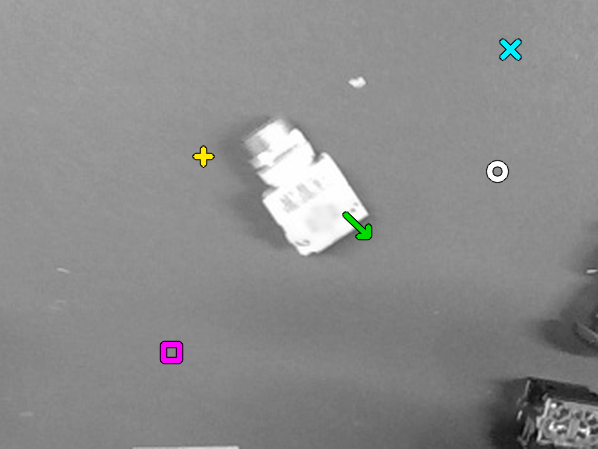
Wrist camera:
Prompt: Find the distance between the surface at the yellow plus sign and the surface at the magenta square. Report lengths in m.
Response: 0.105

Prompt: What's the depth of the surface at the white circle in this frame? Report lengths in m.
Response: 0.356

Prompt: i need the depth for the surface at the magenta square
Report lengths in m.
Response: 0.365

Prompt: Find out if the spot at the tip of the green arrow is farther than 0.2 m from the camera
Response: Yes

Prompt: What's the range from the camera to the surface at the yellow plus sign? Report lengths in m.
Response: 0.347

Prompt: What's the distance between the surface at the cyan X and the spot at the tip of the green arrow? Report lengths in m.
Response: 0.109

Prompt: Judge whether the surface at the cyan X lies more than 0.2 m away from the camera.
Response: Yes

